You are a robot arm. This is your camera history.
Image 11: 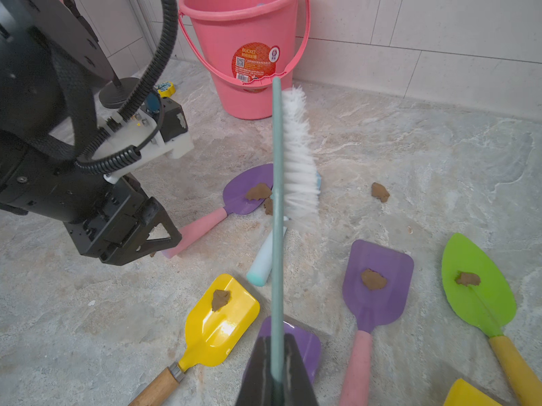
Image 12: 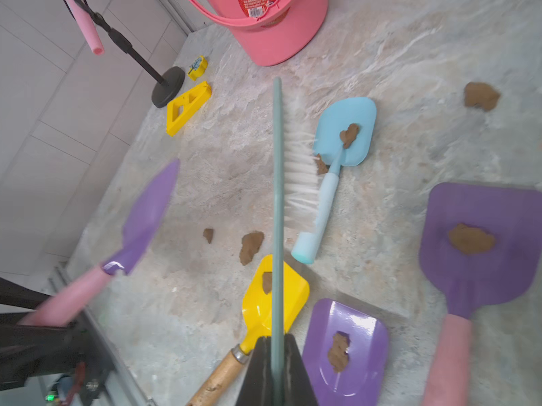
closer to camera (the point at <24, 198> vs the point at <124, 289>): the point at <124, 289>
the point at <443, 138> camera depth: 9.3 in
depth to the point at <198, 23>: 27.5 in
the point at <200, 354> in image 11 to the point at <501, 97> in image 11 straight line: 26.1 in
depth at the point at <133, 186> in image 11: 8.5 in
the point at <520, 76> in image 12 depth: 8.7 in
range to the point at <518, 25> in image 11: 15.0 in
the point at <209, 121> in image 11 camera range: 20.4 in
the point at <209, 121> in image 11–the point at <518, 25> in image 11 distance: 22.3 in
